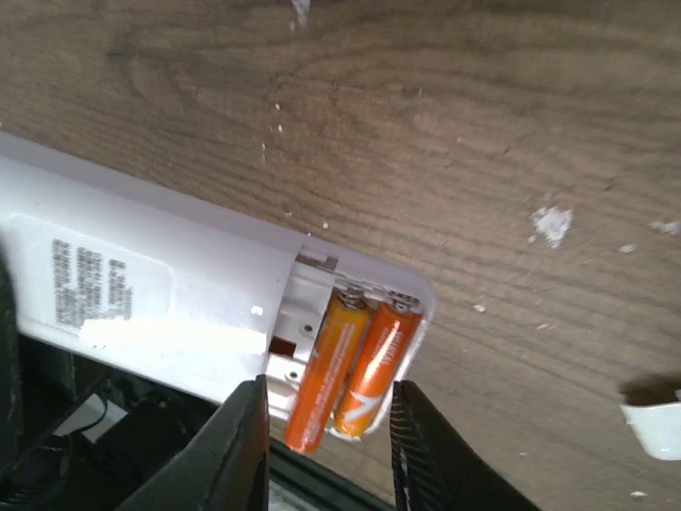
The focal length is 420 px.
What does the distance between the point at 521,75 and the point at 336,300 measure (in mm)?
140

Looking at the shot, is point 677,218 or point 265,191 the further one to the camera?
point 265,191

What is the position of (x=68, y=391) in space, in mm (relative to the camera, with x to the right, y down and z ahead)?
(-97, 49, 148)

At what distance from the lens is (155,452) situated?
361mm

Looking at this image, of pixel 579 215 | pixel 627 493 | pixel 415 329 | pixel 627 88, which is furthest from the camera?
pixel 627 493

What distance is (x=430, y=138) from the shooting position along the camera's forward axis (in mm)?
202

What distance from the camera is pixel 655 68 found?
0.508 feet

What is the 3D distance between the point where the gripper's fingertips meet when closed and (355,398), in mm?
11

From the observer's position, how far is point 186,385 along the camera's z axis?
115 millimetres

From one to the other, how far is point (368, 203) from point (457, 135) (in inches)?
2.35

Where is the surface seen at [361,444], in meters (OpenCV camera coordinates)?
(0.017, 0.144, 0.314)

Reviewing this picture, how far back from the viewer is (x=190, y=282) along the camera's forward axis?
0.318 feet

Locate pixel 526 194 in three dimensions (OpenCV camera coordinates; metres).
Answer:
(0.088, -0.029, 0.193)

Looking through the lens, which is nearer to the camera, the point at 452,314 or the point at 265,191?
the point at 452,314

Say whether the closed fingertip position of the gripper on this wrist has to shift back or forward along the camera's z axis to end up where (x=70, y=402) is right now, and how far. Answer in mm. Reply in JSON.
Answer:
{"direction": "forward", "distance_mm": 57}

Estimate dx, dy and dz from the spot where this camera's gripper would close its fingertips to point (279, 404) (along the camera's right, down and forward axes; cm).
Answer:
(-1.8, 0.6, 1.7)

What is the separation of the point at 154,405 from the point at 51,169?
1.167 ft

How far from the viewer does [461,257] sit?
21.9cm

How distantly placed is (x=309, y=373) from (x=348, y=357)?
1.1 cm

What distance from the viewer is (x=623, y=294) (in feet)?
0.62

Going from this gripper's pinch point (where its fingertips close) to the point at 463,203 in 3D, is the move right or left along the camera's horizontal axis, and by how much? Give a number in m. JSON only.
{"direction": "right", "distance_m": 0.061}

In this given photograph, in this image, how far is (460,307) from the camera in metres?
0.23

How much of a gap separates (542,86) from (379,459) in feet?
0.88

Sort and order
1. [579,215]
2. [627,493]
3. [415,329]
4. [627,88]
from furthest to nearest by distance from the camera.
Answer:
1. [627,493]
2. [579,215]
3. [627,88]
4. [415,329]

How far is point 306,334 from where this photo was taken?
0.10 metres

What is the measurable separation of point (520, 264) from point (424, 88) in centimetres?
9.8

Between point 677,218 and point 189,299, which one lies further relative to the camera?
point 677,218
